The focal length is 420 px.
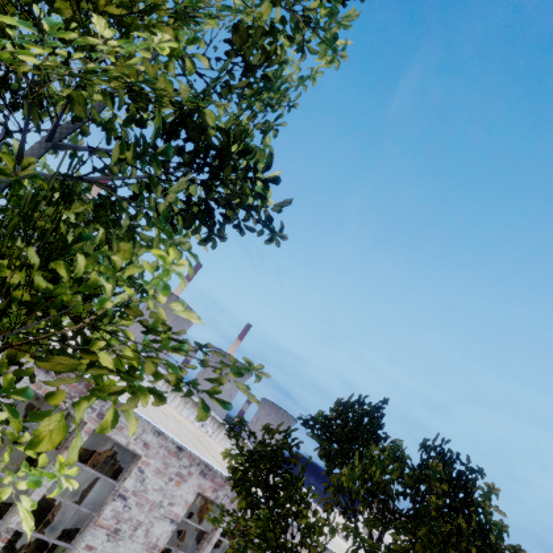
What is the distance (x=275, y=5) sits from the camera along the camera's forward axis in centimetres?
507

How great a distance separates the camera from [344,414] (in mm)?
10492

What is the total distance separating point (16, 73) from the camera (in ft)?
10.5

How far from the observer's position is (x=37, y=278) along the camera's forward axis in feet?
9.07

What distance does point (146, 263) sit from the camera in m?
3.09

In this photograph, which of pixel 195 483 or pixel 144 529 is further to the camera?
pixel 195 483

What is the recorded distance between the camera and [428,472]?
26.4 feet

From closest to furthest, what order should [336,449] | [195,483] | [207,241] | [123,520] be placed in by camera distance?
[207,241] → [336,449] → [123,520] → [195,483]

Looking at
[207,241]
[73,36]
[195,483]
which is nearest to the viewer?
[73,36]

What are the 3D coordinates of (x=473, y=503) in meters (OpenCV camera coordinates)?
(3.42, 3.97, 7.81)

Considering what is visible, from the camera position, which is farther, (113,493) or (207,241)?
(113,493)

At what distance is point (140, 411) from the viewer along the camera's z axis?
34.6 ft

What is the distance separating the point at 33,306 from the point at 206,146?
2.07 meters

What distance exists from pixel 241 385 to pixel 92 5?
3.51m

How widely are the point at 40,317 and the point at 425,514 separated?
6618 millimetres

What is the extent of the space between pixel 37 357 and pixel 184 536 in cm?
1824

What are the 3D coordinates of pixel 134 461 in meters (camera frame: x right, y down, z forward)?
(-3.59, 4.62, 10.61)

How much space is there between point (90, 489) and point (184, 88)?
13740 mm

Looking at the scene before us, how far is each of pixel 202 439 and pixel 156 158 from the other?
15.2 meters

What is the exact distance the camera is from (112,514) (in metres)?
10.3

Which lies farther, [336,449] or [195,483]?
[195,483]

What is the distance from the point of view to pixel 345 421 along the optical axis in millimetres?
10190

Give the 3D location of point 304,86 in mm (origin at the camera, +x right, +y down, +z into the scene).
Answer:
(275, -1943, 4222)
